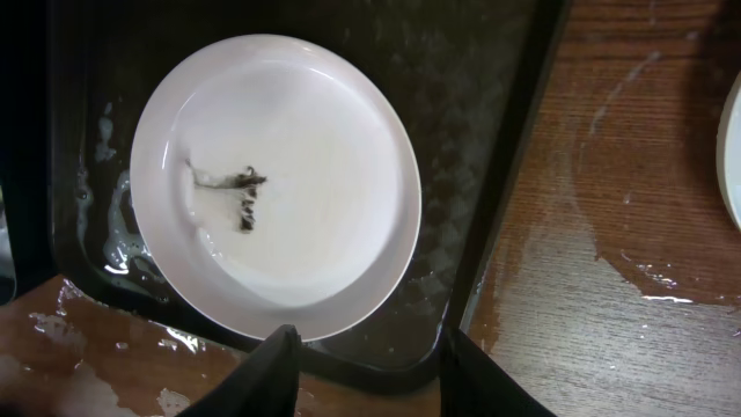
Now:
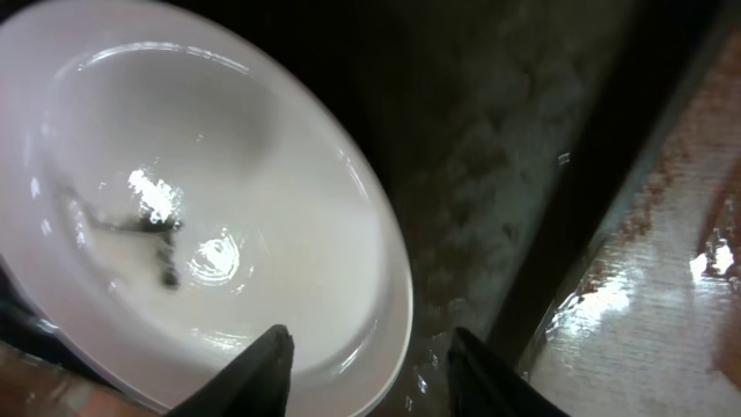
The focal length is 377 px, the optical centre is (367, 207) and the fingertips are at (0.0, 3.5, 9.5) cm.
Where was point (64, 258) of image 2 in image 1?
[169, 222]
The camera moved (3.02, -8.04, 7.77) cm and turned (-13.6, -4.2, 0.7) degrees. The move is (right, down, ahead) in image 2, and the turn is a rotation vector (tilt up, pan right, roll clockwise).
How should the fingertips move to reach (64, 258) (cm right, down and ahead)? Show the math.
Same point in image 1: (169, 222)
Lens distortion: small
With the camera's turn undone = (169, 222) rotated by (13.6, 4.2, -0.7) degrees = (200, 135)
Shift in x = 200 - 64 = 136 px
Pixels from centre = 200 - 367 = -167 px
Depth = (focal length * move right - pixels from centre * move ahead) / shift = (377 * 3.02 - (-167) * 7.77) / 136 = (1138.54 - (-1297.59)) / 136 = 2436.13 / 136 = 17.9 cm
Right of the camera ≈ -14.6 cm
Down from the camera ≈ 2.5 cm
Offset = (right, down, depth) - fingertips = (-14.6, 2.5, 17.9) - (0.0, 3.5, 9.5) = (-14.6, -1.0, 8.4) cm
Would closing now pinch that exact spot? no
